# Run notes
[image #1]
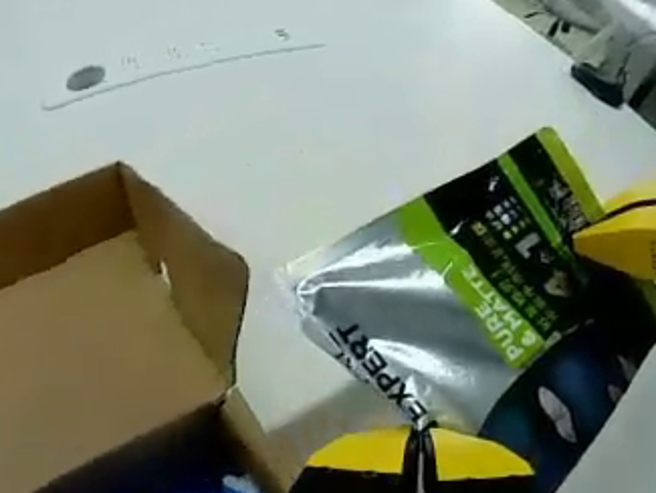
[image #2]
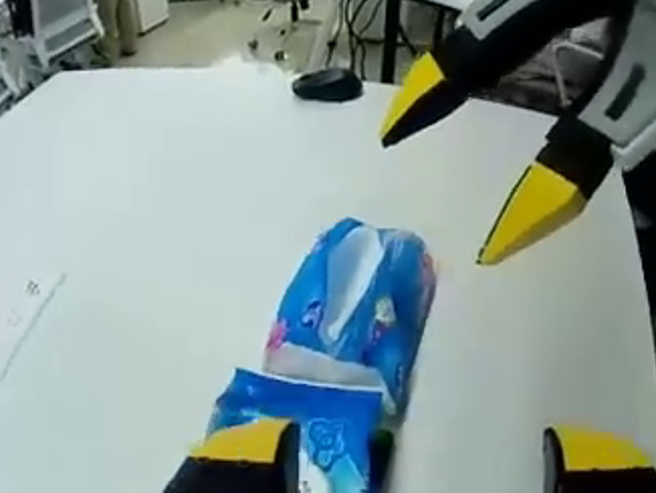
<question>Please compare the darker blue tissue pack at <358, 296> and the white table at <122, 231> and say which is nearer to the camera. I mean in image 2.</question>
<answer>The darker blue tissue pack</answer>
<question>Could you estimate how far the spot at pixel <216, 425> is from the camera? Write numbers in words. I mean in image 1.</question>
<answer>Twelve centimetres</answer>
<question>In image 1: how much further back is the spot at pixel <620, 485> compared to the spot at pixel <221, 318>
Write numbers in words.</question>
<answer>Six centimetres</answer>
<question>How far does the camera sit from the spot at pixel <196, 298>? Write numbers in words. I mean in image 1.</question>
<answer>Fourteen centimetres</answer>
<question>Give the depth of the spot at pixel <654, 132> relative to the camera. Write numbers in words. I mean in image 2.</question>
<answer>Eleven centimetres</answer>
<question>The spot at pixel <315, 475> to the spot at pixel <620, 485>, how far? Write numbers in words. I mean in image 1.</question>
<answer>Twenty-three centimetres</answer>
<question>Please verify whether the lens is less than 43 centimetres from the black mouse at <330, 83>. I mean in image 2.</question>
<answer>No</answer>
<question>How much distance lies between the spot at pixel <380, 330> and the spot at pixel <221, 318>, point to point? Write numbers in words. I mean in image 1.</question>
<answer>Five centimetres</answer>
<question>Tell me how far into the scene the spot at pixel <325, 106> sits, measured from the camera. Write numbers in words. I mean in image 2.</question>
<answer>Fifty-seven centimetres</answer>
